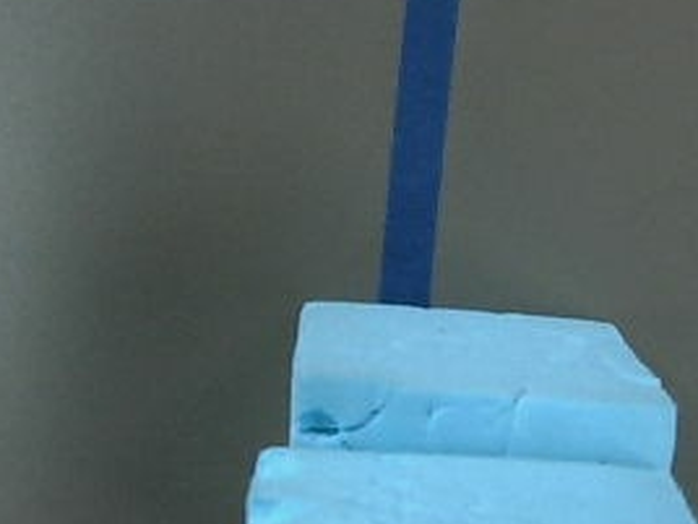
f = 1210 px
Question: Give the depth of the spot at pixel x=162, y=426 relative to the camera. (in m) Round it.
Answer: 0.24 m

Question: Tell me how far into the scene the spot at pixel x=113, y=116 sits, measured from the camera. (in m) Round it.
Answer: 0.23 m

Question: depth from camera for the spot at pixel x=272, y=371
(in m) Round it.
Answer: 0.24 m

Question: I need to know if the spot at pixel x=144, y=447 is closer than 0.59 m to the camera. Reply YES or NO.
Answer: YES

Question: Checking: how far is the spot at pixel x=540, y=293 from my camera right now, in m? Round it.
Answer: 0.23 m

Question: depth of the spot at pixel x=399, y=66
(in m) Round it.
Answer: 0.23 m

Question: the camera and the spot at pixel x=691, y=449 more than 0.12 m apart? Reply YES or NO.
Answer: YES

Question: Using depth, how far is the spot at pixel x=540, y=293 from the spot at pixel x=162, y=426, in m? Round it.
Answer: 0.08 m

